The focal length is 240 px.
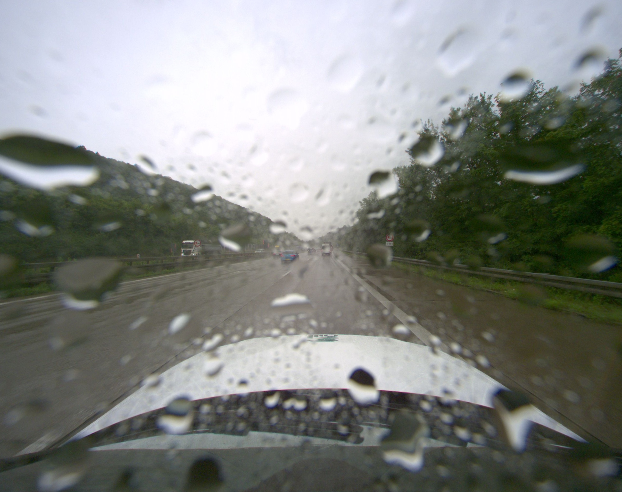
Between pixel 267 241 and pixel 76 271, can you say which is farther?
pixel 267 241

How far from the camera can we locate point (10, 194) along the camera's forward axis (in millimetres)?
29585

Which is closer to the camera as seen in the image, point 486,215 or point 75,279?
point 75,279

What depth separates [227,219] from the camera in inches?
966

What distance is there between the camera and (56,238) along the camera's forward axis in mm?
32342

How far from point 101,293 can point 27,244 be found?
107ft

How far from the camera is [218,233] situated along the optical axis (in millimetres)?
24406

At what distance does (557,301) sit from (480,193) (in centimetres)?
1183

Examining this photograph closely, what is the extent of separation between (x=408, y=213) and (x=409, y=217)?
1667 mm

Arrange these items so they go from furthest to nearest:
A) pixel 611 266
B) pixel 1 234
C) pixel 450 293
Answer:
1. pixel 1 234
2. pixel 611 266
3. pixel 450 293

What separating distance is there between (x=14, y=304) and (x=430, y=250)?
26338 millimetres

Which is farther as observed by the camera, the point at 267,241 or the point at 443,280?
the point at 267,241

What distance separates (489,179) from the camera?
518 inches

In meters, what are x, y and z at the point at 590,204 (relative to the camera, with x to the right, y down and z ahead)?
(10.21, -1.47, 8.36)

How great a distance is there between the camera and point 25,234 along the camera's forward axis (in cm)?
3037

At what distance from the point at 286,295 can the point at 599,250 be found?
34.5ft

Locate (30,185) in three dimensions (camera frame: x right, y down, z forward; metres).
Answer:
(-39.15, -8.39, 33.75)

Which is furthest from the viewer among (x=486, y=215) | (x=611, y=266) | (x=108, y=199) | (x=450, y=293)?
(x=108, y=199)

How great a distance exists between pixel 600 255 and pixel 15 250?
47.4 metres

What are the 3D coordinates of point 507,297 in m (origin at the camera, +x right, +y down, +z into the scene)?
(5.71, 1.49, 6.72)

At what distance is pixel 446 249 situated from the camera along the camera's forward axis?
17.7 metres

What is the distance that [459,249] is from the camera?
16.5 metres

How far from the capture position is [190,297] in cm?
2302
